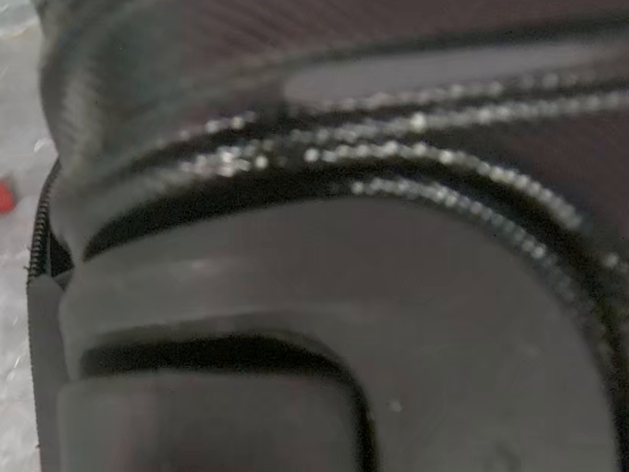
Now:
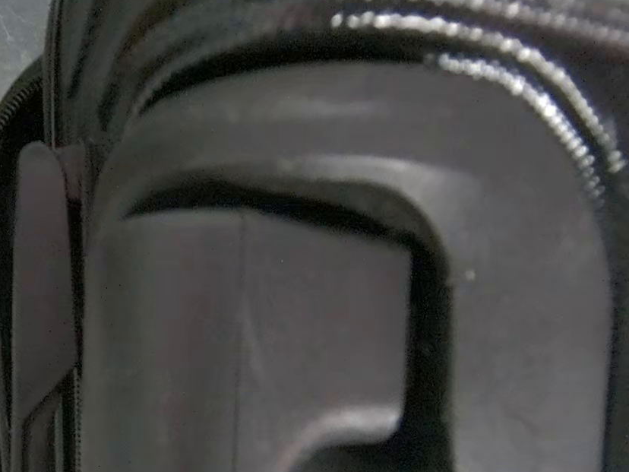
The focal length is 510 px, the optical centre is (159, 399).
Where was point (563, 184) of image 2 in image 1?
moved
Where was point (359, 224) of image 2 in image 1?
moved
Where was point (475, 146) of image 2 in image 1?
moved
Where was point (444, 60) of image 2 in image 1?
moved
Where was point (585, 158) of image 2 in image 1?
moved
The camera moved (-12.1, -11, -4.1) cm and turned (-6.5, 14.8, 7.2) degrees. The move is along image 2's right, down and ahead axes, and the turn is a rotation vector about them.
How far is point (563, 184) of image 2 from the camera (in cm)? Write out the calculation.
Match in image 1: it moved, so can't triangulate
Depth: about 6.4 cm
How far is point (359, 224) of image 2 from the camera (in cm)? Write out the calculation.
Match in image 1: it moved, so can't triangulate
Depth: about 6.5 cm
